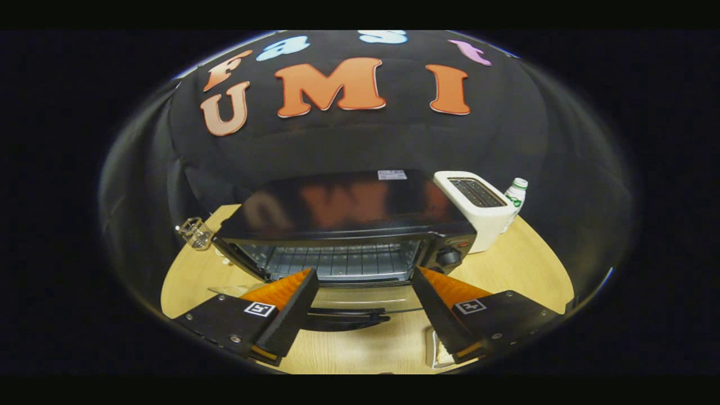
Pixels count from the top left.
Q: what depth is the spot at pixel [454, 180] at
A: 39.6 cm
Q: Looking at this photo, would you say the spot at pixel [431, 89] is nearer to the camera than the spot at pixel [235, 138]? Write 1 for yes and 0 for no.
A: 1
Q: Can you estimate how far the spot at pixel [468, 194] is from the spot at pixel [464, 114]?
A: 35.2 cm
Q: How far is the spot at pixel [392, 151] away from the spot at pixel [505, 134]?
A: 45.8 cm
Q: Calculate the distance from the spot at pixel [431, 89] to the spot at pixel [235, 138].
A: 66.9 cm
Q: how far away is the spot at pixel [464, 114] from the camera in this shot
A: 45.0 cm
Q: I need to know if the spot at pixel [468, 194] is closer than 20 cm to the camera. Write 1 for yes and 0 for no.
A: 0
